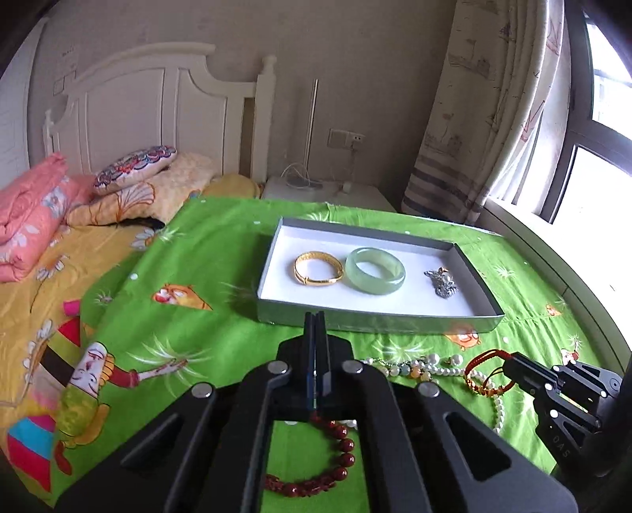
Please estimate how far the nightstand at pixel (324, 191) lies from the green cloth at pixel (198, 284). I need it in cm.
approx. 79.1 centimetres

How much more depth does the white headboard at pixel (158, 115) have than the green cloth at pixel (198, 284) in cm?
approx. 54.5 centimetres

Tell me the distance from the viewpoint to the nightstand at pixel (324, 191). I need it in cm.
approx. 96.3 centimetres

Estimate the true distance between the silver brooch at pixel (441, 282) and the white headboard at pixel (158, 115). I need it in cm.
approx. 123.5 centimetres

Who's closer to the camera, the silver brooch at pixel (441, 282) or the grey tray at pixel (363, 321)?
the grey tray

